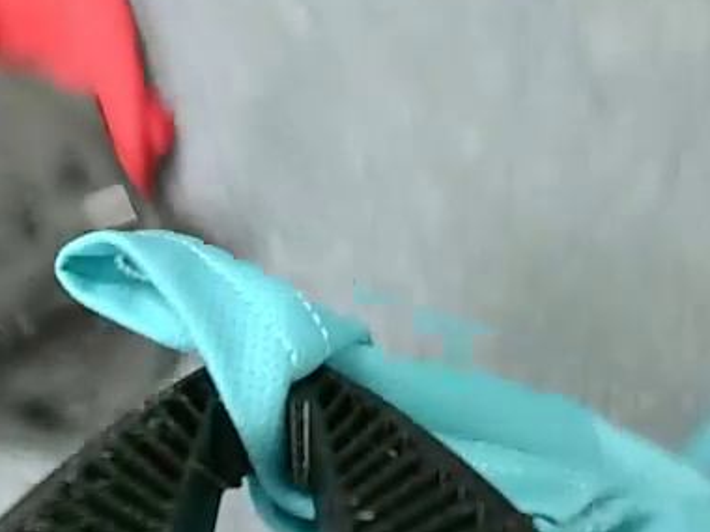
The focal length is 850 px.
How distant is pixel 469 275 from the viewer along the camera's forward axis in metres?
0.391

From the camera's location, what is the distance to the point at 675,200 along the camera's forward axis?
0.403 metres

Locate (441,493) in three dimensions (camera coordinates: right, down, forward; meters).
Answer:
(0.010, 0.026, 0.098)

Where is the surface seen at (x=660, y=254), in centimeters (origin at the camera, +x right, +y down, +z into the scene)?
(13.7, -0.5, 39.3)

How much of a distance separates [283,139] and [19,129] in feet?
0.416

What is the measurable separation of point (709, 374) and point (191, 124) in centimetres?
26.6

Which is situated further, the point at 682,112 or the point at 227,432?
the point at 682,112

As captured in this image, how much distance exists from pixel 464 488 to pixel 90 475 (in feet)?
0.143

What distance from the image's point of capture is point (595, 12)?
44.6cm

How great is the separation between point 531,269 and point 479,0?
155 millimetres

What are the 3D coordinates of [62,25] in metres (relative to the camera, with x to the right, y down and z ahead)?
(-0.154, -0.127, 0.436)

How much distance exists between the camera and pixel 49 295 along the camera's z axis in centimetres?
37.3

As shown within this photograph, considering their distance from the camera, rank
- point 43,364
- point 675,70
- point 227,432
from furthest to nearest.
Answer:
point 675,70
point 43,364
point 227,432

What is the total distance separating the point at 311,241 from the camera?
40.0 centimetres

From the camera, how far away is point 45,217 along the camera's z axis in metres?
0.387

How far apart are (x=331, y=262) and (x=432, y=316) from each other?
0.053 m

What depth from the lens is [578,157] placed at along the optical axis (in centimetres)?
41.3

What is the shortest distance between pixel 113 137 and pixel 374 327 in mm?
160

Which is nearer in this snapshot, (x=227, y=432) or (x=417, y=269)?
(x=227, y=432)

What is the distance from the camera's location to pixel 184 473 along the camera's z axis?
0.102 metres

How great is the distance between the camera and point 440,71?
0.435 meters

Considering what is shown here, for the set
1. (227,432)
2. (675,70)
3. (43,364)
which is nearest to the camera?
(227,432)
